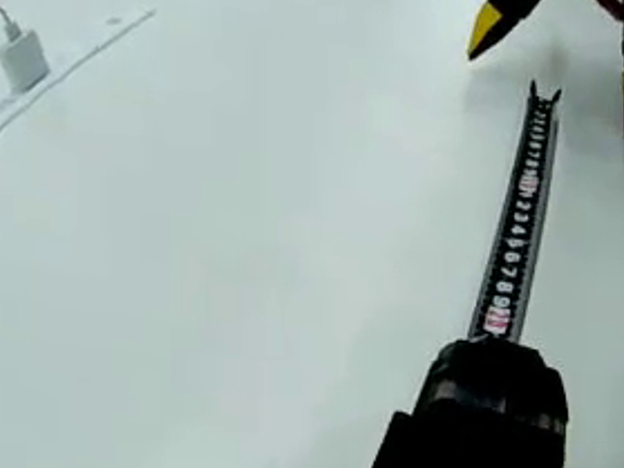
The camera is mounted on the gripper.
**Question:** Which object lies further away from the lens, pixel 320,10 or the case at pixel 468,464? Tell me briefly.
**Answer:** Farther: pixel 320,10

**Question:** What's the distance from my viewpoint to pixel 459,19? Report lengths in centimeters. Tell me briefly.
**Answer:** It's roughly 44.6 centimetres from the lens.

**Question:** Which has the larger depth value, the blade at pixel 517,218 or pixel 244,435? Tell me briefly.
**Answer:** The blade at pixel 517,218 is more distant.

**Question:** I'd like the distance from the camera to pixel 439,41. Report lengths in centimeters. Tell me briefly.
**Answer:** About 40.7 centimetres.

